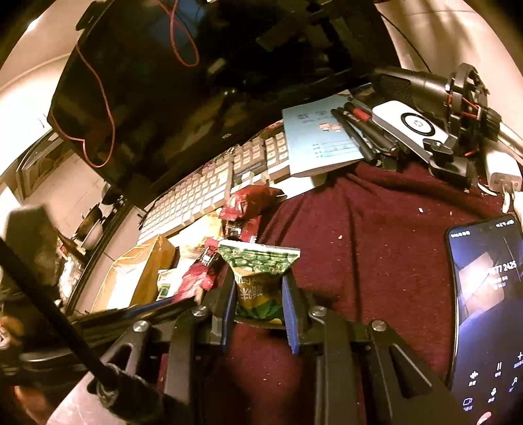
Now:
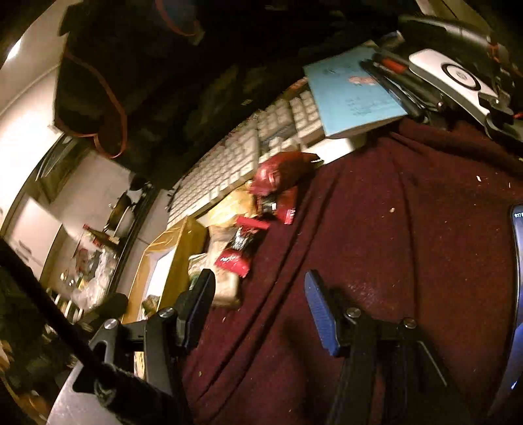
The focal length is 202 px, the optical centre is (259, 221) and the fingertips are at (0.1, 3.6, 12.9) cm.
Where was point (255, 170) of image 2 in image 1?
[226, 199]
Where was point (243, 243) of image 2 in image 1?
[209, 261]
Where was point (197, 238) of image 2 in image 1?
[166, 255]
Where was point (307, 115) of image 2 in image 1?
[278, 154]
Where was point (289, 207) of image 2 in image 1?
[253, 232]
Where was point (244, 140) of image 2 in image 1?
[219, 171]
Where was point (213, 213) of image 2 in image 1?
[184, 234]
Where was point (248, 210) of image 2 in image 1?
[216, 234]
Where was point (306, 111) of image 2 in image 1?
[278, 151]
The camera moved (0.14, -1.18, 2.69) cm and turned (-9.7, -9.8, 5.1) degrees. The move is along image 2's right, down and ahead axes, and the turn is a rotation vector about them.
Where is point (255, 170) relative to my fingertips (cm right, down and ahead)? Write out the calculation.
Same point in image 1: (226, 199)
Lens distortion: small
Without the rotation = (226, 199) rotated by (9.7, 9.8, -5.1) degrees = (257, 166)
Disparity in y = 166 − 170 = -4 px, too small to triangulate
Depth ≈ 25.6 cm
Right of the camera = (x − centre x) × depth / focal length = (255 − 259) × 25.6 / 202 = -0.5 cm
Down from the camera = (y − centre y) × depth / focal length = (170 − 221) × 25.6 / 202 = -6.5 cm
Offset = (right, down, depth) − fingertips = (-0.5, -6.5, 25.6) − (0.1, 3.6, 12.9) = (-0.6, -10.1, 12.7) cm
Between the fingers? no
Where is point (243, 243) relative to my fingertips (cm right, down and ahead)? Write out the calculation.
Same point in image 1: (209, 261)
Lens distortion: too large to triangulate
Depth ≈ 19.5 cm
Right of the camera = (x − centre x) × depth / focal length = (243 − 259) × 19.5 / 202 = -1.5 cm
Down from the camera = (y − centre y) × depth / focal length = (243 − 221) × 19.5 / 202 = 2.1 cm
Offset = (right, down, depth) − fingertips = (-1.5, 2.1, 19.5) − (0.1, 3.6, 12.9) = (-1.6, -1.5, 6.6) cm
Between the fingers? no
